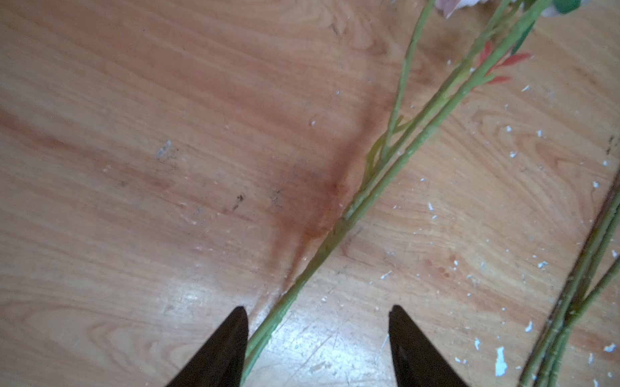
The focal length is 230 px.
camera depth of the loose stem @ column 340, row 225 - 6 inches
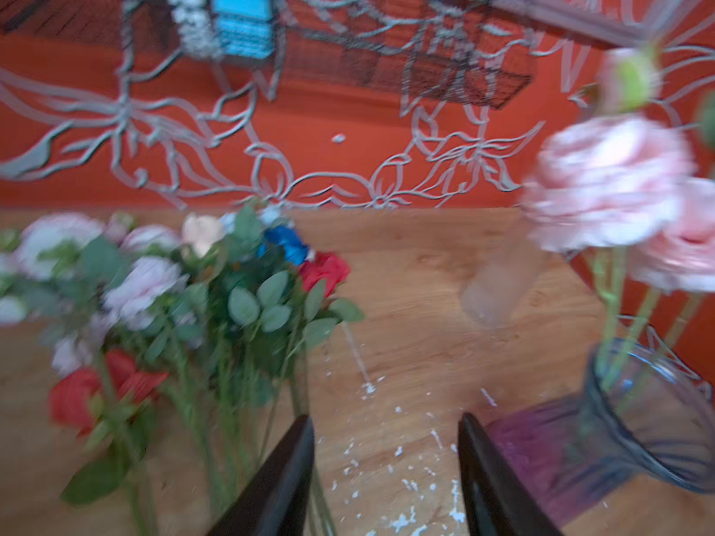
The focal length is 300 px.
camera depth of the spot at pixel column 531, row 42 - 20 inches
